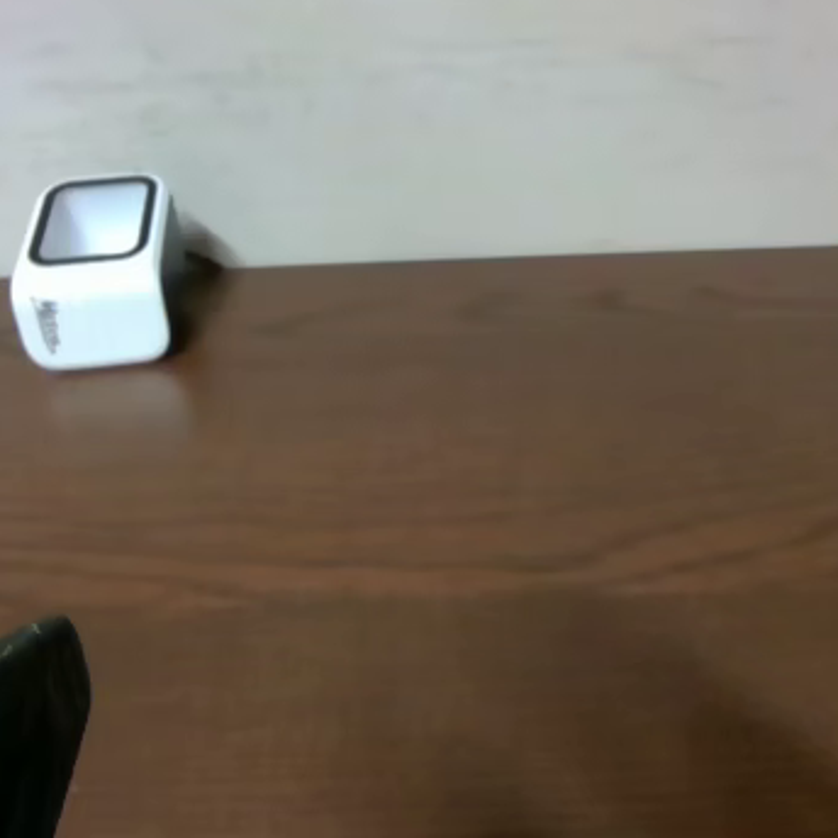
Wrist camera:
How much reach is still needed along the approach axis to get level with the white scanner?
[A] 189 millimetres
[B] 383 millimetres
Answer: [B]
